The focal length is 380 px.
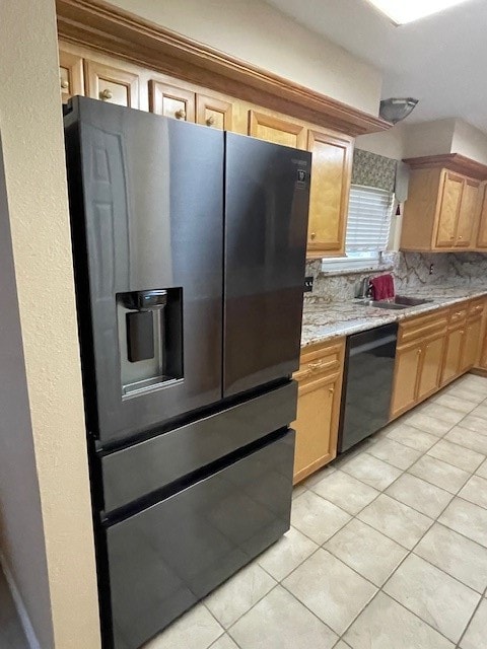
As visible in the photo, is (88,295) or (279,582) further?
(279,582)

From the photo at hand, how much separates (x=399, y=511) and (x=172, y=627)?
133 cm

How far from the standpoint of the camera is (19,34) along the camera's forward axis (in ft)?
2.50

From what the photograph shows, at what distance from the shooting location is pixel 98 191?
0.95 m

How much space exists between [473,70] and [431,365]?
2155mm

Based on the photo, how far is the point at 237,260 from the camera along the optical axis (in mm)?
1306

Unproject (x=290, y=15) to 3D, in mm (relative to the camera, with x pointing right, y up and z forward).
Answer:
(231, 1510, 1851)

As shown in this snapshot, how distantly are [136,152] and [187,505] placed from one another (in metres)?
1.16

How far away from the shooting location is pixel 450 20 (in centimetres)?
182

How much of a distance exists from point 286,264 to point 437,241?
2.78m

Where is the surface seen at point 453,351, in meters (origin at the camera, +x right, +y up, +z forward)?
(2.00, -0.26, 3.62)

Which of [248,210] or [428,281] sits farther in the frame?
[428,281]

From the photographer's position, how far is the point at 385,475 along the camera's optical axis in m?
2.45

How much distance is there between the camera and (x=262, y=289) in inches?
56.0

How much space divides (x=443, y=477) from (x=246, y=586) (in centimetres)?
151

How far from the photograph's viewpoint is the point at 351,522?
2035 mm

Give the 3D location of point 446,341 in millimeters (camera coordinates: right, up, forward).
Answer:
(1848, -152, 3439)

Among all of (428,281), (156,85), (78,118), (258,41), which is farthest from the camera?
(428,281)

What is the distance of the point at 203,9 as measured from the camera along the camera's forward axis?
5.23 ft

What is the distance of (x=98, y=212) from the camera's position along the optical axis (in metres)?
0.95

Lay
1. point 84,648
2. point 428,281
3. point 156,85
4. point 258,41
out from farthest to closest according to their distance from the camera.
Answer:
point 428,281, point 258,41, point 156,85, point 84,648

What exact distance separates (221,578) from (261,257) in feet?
4.44

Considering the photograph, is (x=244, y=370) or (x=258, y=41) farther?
(x=258, y=41)
